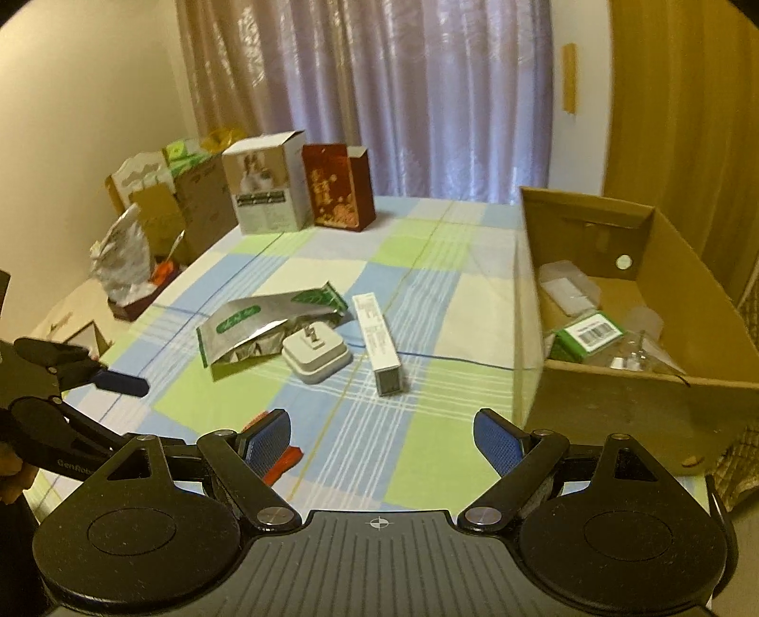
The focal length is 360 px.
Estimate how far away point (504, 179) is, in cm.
139.8
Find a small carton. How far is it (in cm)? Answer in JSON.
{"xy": [338, 176], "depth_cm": 57.0}
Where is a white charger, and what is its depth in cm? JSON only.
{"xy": [314, 352], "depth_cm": 37.2}
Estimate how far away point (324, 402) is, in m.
0.352
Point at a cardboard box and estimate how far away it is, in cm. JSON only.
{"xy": [264, 168], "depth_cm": 57.7}
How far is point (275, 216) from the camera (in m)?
0.645
